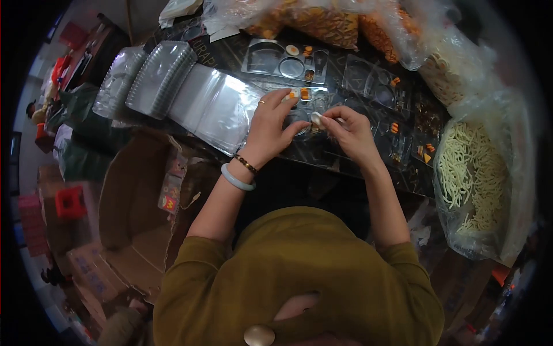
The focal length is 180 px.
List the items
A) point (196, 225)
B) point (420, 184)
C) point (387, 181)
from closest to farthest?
point (387, 181) → point (196, 225) → point (420, 184)

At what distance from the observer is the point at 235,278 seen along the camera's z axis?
0.600 feet

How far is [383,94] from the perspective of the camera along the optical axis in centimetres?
35.9

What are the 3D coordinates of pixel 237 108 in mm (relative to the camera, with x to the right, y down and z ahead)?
(-96, -153, 375)

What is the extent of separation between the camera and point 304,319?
14.0 cm

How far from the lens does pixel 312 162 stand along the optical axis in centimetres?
37.8

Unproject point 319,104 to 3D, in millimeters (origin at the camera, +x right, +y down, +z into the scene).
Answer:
(89, -162, 371)

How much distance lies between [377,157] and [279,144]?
0.548ft

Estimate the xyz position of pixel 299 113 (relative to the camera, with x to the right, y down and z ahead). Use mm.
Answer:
(44, -137, 374)

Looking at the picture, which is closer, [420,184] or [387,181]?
[387,181]

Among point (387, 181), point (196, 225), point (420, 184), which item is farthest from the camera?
point (420, 184)

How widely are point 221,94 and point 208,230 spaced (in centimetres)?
30.4

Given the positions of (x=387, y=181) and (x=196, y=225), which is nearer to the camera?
(x=387, y=181)

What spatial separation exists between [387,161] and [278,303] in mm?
375

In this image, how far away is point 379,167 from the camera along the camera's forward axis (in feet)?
0.85

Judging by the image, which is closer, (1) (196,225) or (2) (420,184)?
(1) (196,225)

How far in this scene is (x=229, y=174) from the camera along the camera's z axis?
0.29 meters

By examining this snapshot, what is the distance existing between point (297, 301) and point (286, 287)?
0.87 inches

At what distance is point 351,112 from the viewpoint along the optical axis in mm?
254

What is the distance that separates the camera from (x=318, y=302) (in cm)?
15.8

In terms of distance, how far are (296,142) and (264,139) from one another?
11.5cm

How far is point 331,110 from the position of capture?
10.96 inches

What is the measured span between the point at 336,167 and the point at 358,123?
0.460ft
